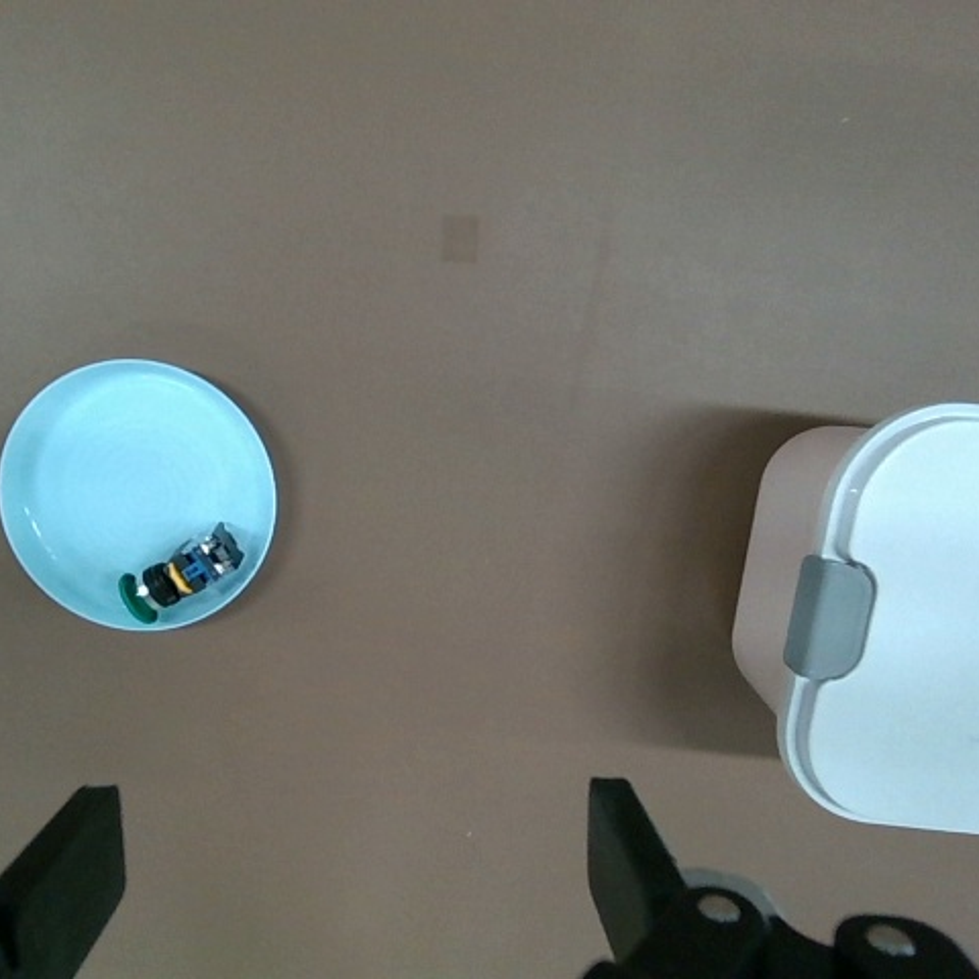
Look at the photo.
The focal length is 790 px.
Question: After a pan to centre the grey latch at [837, 592] that stops halfway, on which side of centre does the grey latch at [837, 592] remain, left or right?
Answer: Right.

Question: Cutting the print down the middle and keeping only the right piece, would you still have most of the blue plate at [129, 457]?
Answer: No.

